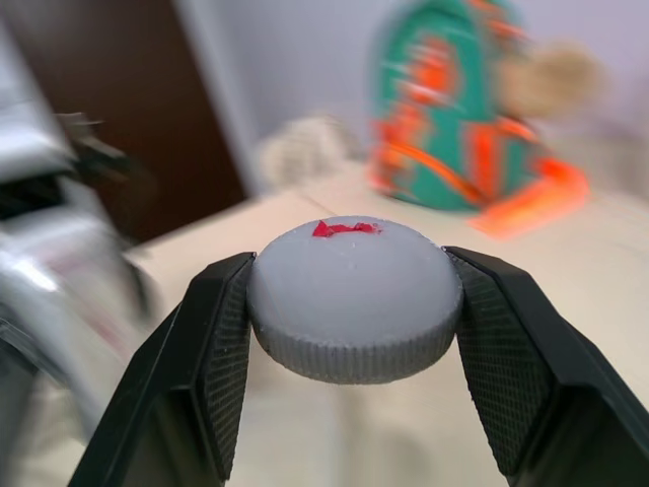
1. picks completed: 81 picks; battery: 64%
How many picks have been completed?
81 picks
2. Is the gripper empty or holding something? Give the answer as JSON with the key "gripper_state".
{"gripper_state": "holding something"}
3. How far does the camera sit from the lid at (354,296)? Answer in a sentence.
From the lens, the lid at (354,296) is about 81 mm away.
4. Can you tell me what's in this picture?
Two black gripper fingers hold a round grey object with a ridged edge, while a green and orange item sits out of focus on a pale surface behind it.
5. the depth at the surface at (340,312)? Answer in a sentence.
The picture puts the surface at (340,312) at a depth of 79 mm.
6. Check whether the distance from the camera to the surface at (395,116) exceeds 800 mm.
no
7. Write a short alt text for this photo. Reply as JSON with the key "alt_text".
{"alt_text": "A black two-fingered gripper holding a round grey cap with a red mark on it, above a pale surface with a blurry background"}
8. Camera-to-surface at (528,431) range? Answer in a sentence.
The camera is separated from the surface at (528,431) by 63 mm.
